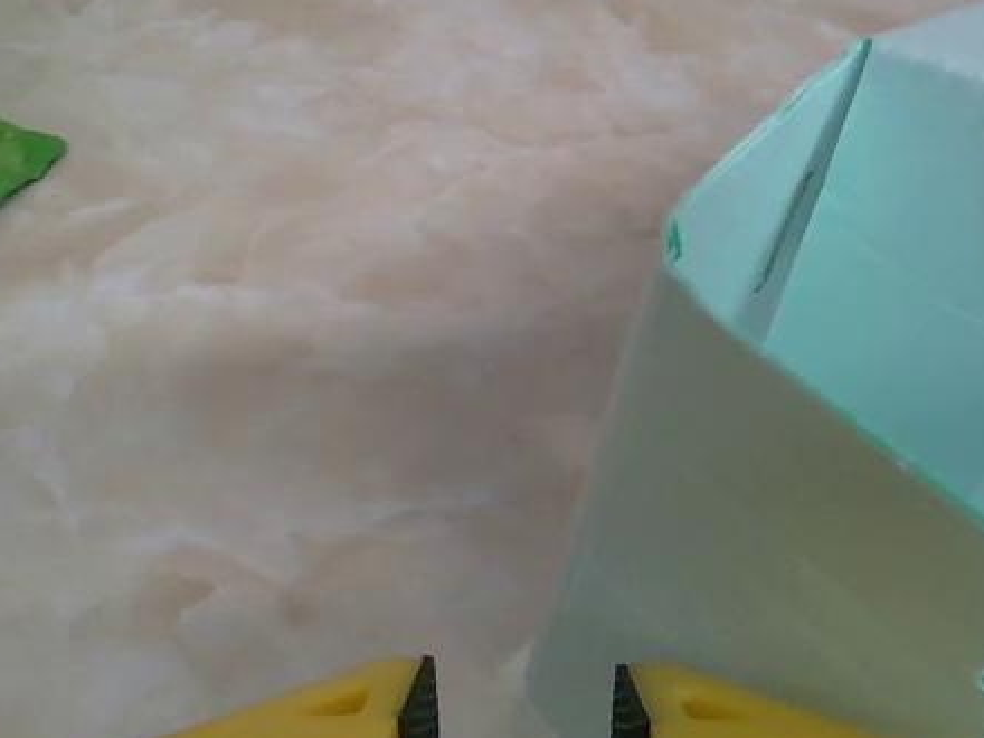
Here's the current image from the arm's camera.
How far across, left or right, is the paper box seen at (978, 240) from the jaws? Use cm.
4.9 centimetres right, approximately.
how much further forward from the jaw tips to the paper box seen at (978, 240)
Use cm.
2.4 centimetres more.
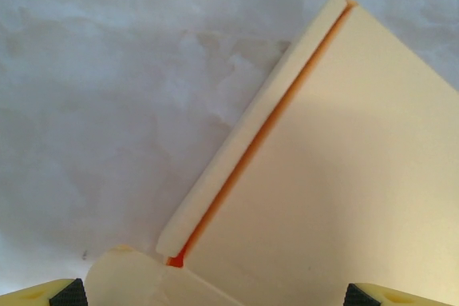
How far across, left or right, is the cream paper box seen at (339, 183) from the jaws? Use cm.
4.2 centimetres right, approximately.
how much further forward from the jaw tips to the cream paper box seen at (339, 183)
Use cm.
2.7 centimetres more.
